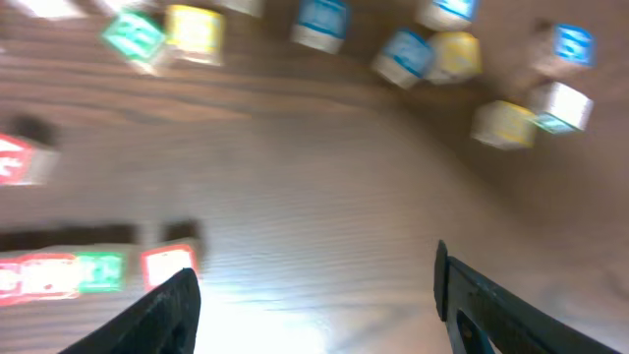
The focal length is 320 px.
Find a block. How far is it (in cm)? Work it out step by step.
Pixel: (319, 29)
Opposite edges: (299, 15), (346, 31)
Size in pixels = sqrt((346 - 299)**2 + (31 - 15)**2) = 50 px
Actual size ~ 3.9 cm
Depth = focal length * actual size / size in pixels = 320 * 3.9 / 50 = 25.0 cm
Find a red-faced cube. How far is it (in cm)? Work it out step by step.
Pixel: (167, 260)
Opposite edges: (143, 272), (194, 257)
Size in pixels = sqrt((194 - 143)**2 + (272 - 257)**2) = 53 px
Actual size ~ 3.6 cm
Depth = focal length * actual size / size in pixels = 320 * 3.6 / 53 = 21.7 cm
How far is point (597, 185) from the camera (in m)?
0.323
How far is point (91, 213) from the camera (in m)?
0.249
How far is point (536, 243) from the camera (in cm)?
31.0
